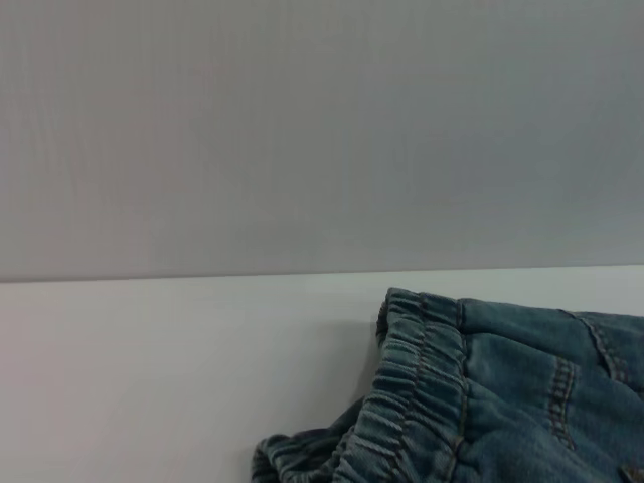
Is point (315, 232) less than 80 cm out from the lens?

Yes.

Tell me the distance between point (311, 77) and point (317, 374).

15.3 cm.

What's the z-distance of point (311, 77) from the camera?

30.1 cm.

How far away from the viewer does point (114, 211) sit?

33.4 cm.

